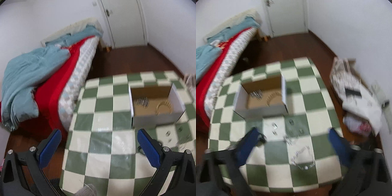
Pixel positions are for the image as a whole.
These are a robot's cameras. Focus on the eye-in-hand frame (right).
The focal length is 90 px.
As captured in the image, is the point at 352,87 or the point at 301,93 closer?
the point at 301,93

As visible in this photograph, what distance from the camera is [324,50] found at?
1.337m

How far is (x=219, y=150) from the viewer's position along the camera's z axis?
23.8 centimetres

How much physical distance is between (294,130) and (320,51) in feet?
4.534

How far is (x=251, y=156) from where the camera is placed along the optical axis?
23.5cm

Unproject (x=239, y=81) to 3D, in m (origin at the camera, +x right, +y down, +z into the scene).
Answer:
(-0.294, -0.092, 0.434)

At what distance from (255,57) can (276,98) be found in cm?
137.7

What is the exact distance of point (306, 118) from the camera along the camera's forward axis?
294 millimetres

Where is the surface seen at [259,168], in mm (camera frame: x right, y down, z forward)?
(-108, 217, 212)

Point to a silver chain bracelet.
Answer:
(303, 158)

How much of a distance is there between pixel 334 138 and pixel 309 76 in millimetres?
339

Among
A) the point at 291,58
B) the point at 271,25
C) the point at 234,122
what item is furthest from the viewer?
the point at 271,25

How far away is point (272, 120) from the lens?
0.986 ft

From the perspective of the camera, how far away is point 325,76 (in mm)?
992

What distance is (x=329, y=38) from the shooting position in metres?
1.108

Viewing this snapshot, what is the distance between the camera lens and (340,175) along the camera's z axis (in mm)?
177

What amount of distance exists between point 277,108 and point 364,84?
79.7 cm

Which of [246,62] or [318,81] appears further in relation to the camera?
[246,62]
